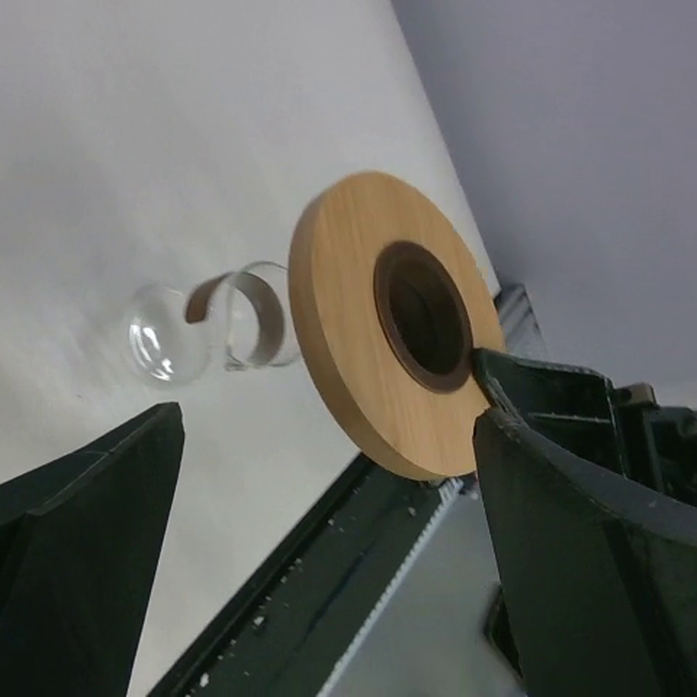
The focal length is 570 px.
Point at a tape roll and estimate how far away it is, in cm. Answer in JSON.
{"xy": [416, 298], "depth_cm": 23.5}
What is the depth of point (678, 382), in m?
0.845
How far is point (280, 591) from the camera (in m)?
0.527
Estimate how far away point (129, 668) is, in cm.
11.4
